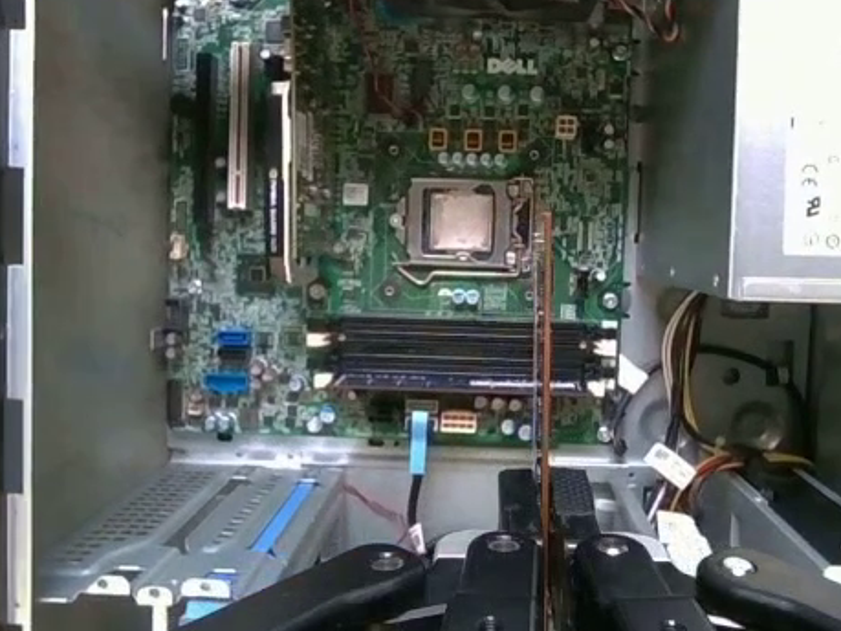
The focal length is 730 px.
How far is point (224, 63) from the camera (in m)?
0.384
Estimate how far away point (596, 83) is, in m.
0.385
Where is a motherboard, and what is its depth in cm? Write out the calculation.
Pixel: (369, 156)
Opposite edges: (171, 191), (623, 215)
Size in the image = sqrt((623 - 171)**2 + (215 - 191)**2) = 453 px
Real size ~ 24.3 cm
Depth = focal length * real size / size in the image = 730 * 24.3 / 453 = 39.2 cm
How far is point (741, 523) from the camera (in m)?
0.331
